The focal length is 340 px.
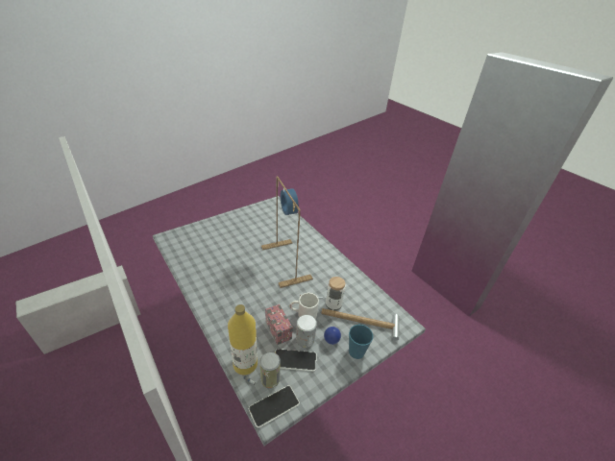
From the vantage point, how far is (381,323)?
1.377 m

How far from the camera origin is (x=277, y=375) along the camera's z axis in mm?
1129

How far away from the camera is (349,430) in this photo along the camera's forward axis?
5.725ft

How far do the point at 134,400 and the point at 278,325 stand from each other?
1.106 metres

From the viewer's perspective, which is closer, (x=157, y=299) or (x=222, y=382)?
(x=222, y=382)

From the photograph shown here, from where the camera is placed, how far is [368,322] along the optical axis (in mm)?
1382

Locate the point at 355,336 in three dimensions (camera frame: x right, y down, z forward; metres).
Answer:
(0.180, 0.402, 1.289)

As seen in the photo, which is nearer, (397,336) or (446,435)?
(397,336)

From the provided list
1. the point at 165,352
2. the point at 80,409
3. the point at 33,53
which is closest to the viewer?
the point at 80,409

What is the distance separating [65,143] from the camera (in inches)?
49.86

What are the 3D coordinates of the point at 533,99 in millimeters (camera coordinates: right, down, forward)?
(1082, -627, 1627)

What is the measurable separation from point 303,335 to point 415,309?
4.575 ft

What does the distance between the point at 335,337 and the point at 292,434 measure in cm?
78.7

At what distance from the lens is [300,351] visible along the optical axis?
1272 millimetres

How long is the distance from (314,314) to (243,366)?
351 mm

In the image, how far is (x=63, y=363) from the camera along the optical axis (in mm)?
1935

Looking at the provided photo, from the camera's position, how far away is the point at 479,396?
1.929m
